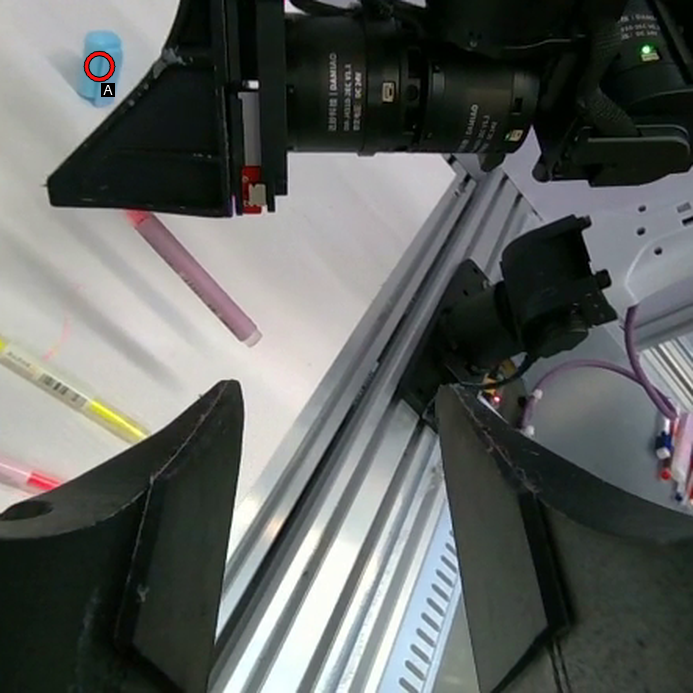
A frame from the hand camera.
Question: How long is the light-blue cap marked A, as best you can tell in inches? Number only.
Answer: 1.8

